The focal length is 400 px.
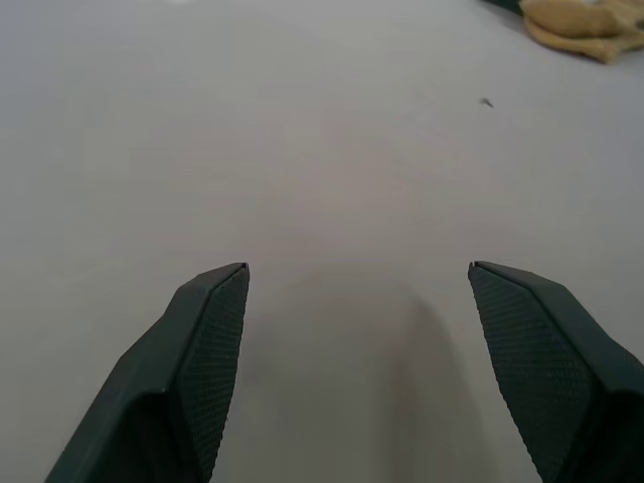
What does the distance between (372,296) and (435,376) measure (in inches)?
1.13

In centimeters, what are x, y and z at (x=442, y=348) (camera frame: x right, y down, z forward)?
(3.3, 2.9, 11.1)

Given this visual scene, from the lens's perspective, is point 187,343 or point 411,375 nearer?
point 187,343

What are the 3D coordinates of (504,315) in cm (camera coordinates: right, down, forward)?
(3.9, 1.5, 8.4)

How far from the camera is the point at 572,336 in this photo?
0.063m

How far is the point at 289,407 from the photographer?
0.092 meters

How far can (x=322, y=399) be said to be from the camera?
97 mm

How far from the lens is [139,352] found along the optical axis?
63 mm

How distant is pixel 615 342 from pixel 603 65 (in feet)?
0.982

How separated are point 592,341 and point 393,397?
0.171ft

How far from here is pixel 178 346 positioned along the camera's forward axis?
0.062 m

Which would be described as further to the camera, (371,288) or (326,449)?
(371,288)

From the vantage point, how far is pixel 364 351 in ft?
0.355

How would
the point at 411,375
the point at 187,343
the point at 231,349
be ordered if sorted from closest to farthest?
1. the point at 187,343
2. the point at 231,349
3. the point at 411,375

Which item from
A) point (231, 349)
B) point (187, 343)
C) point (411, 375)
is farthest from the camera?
point (411, 375)

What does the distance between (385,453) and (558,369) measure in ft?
0.154

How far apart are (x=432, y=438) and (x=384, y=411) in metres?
0.013

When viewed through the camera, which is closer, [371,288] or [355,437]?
[355,437]

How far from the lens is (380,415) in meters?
0.098

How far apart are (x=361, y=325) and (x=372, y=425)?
2.7 cm

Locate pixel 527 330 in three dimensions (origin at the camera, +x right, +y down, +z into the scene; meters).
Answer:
(0.038, 0.016, 0.073)

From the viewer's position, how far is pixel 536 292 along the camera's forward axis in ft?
0.240

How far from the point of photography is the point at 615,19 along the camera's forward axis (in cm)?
26.9
